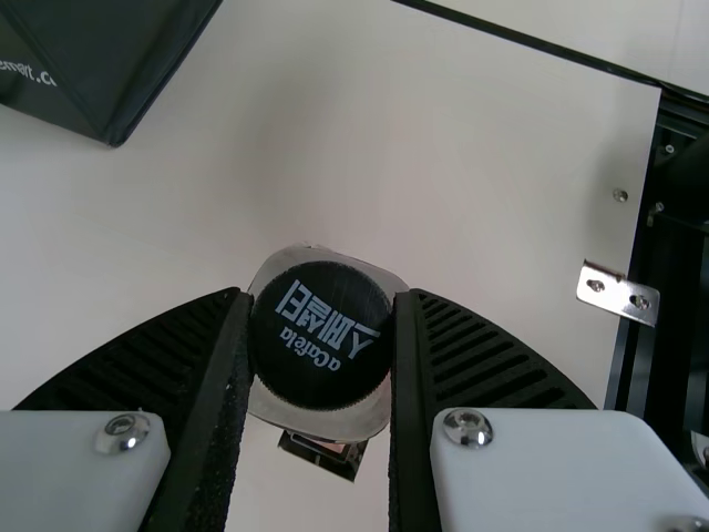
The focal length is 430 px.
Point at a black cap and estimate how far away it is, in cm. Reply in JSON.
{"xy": [321, 326], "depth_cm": 11.4}
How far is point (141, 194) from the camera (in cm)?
37.0
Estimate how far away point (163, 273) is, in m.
0.35
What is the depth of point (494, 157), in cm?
40.2
